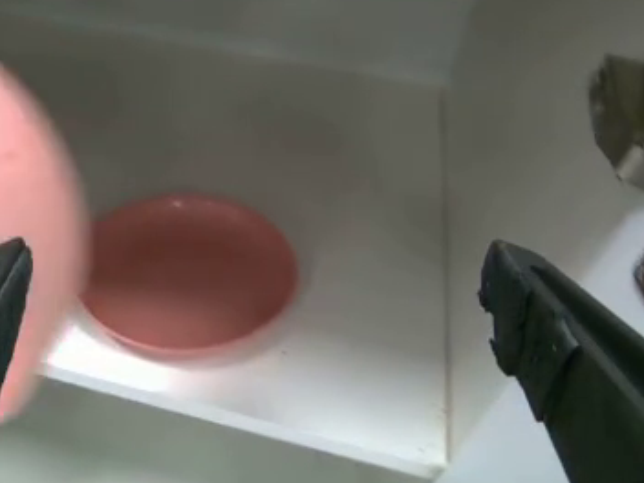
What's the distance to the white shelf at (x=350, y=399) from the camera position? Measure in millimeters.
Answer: Looks like 410mm.
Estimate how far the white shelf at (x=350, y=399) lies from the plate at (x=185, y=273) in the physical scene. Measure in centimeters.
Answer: I'd say 15.4cm.
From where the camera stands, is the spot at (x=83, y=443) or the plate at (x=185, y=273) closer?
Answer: The plate at (x=185, y=273), I think.
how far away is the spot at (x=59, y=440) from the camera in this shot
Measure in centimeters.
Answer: 53.6cm or so.
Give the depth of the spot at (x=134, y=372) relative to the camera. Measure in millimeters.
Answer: It's roughly 387mm from the lens.
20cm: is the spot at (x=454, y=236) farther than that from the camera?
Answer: Yep
